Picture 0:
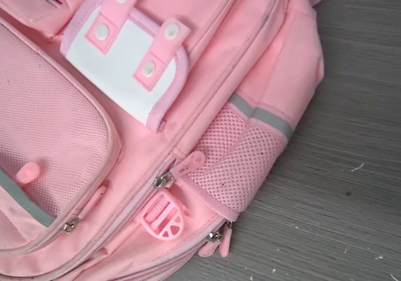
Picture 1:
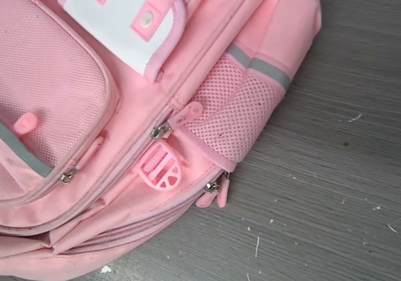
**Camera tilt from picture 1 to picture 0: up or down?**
Up.

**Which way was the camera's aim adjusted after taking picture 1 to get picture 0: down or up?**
Up.

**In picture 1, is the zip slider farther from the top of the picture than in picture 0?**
No.

